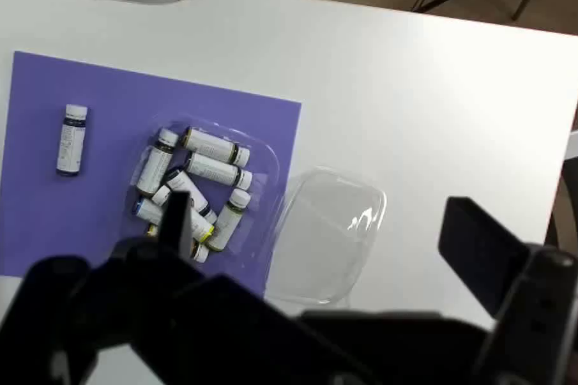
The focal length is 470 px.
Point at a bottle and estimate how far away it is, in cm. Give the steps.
Position in the image: (230, 214)
Opposite edges: (211, 250), (244, 191)
Size in the image = √((244 − 211)² + (250 − 191)²) = 68 px
Real size ≈ 7.9 cm
Depth = focal length × real size ÷ size in the image = 470 × 7.9 ÷ 68 = 54.6 cm
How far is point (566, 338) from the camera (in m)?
0.082
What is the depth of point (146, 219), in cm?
53.5
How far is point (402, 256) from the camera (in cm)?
60.9
